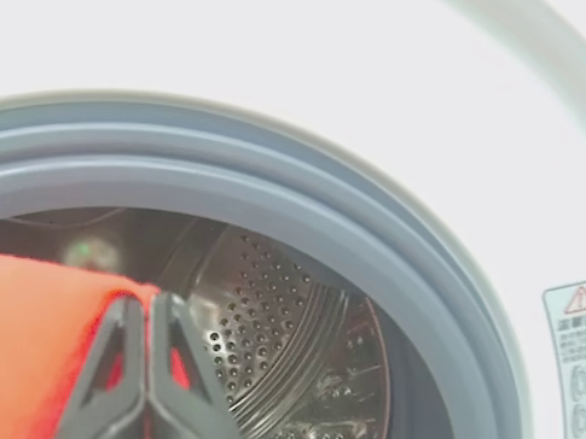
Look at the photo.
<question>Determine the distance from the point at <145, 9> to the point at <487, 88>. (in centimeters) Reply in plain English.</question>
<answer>My estimate is 11.0 cm.</answer>
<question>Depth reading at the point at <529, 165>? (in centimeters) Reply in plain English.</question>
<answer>Somewhere near 22.4 cm.</answer>
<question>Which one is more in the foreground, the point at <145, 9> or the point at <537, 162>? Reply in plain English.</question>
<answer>The point at <145, 9> is the nearer one.</answer>
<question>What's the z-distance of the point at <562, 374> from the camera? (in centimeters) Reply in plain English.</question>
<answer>Maybe 25.4 cm.</answer>
